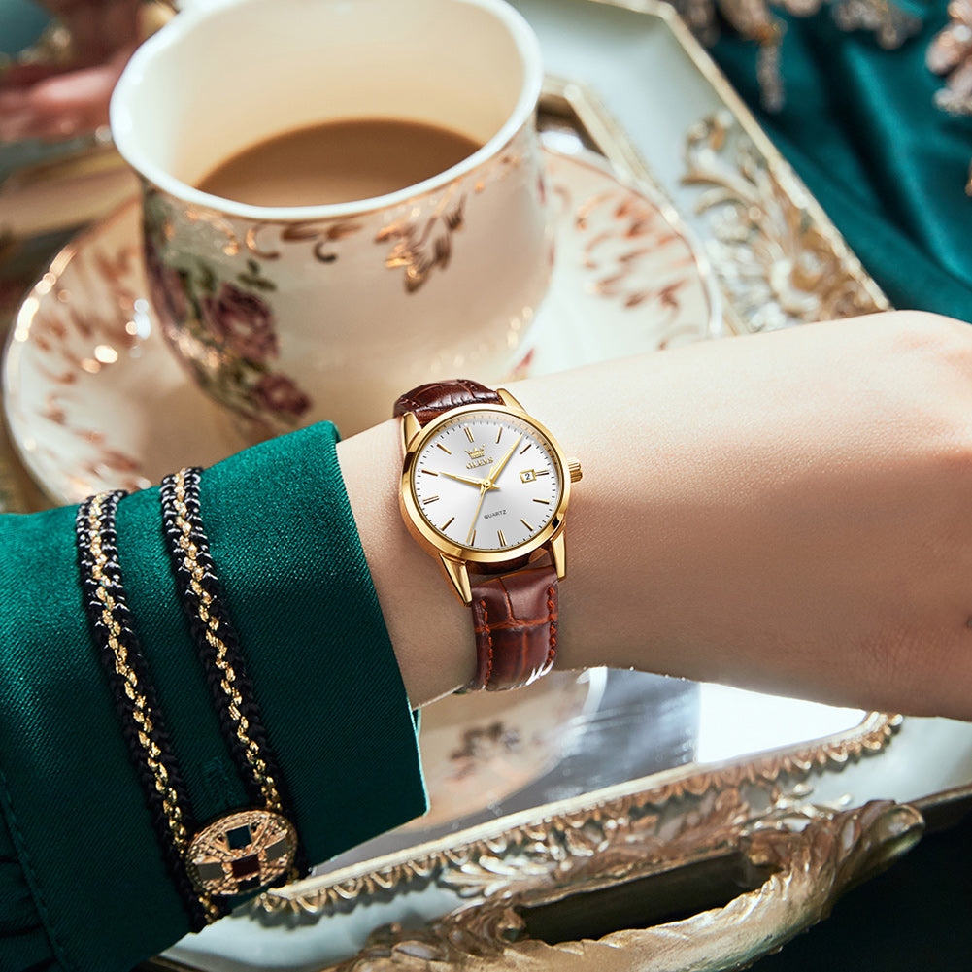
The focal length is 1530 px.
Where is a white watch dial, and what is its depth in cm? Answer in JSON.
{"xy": [487, 481], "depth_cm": 28.9}
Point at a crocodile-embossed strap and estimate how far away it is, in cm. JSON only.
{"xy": [500, 595], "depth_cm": 28.7}
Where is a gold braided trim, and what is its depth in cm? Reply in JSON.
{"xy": [137, 693], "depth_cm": 27.6}
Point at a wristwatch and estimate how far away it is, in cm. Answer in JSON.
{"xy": [491, 519], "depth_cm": 28.6}
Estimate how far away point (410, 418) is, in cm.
29.8
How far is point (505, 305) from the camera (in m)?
0.35
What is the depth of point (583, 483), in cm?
29.5
